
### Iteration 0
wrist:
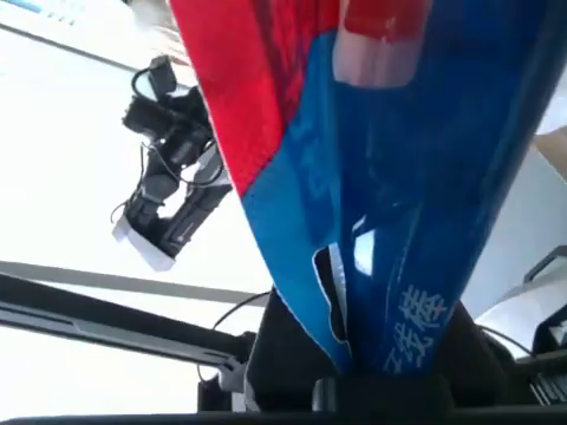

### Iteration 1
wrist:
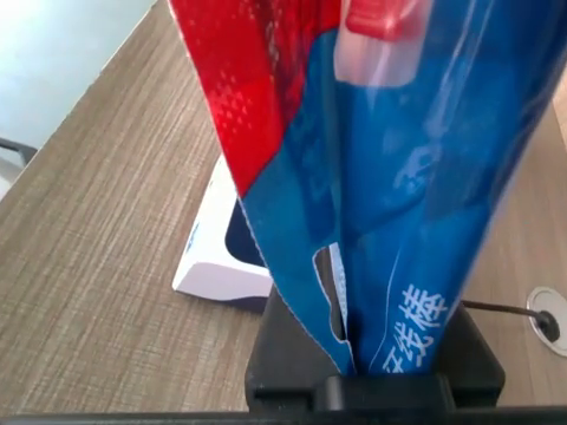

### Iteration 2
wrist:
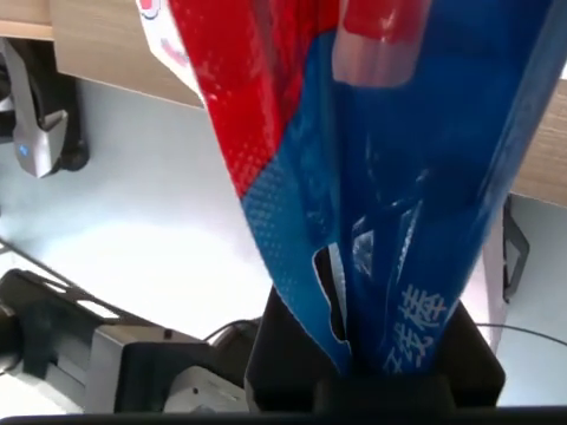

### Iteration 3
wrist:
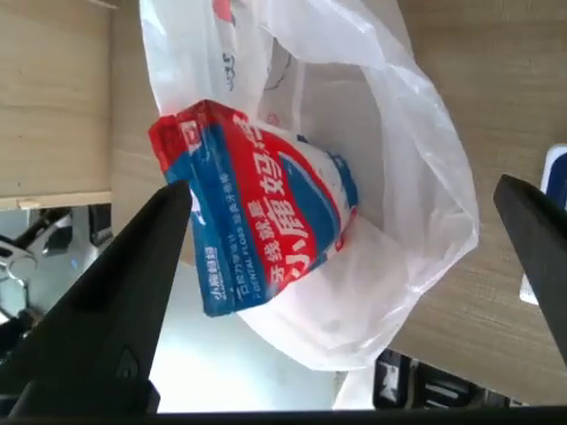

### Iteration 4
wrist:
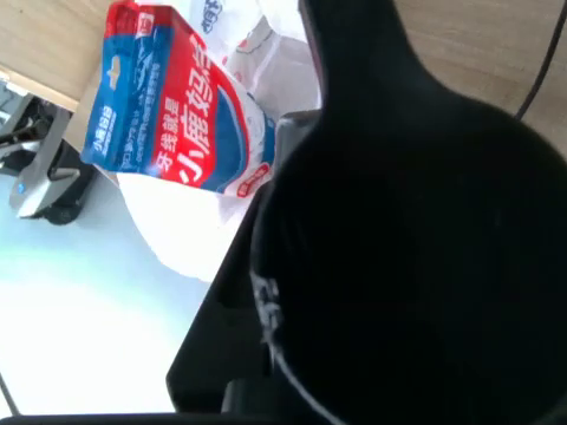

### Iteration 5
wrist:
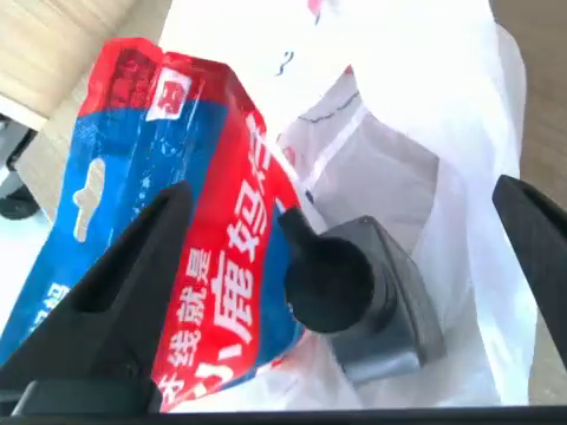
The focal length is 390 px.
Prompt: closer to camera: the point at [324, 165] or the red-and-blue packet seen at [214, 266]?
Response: red-and-blue packet seen at [214, 266]

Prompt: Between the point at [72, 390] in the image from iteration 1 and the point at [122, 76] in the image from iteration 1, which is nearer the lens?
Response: point at [72, 390] in the image from iteration 1

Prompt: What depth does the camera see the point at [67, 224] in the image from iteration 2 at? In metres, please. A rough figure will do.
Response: 2.13

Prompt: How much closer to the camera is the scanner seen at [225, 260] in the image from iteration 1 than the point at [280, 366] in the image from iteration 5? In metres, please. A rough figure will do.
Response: 0.06

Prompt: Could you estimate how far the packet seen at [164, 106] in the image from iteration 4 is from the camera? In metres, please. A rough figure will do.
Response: 0.31

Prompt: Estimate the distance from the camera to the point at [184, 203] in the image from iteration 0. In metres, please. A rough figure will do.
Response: 0.66

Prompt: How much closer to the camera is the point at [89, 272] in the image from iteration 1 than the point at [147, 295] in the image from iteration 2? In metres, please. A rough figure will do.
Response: 1.74

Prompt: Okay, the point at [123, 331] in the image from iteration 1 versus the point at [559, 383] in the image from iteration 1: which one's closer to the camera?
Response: point at [123, 331] in the image from iteration 1

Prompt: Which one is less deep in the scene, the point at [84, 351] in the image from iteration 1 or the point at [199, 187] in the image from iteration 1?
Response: point at [84, 351] in the image from iteration 1

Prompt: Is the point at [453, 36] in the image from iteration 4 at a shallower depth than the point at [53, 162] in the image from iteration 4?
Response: yes

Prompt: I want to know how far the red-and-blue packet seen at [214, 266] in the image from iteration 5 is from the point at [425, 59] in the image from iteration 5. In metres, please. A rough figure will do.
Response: 0.15

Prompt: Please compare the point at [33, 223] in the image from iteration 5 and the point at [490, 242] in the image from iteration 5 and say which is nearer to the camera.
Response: point at [490, 242] in the image from iteration 5

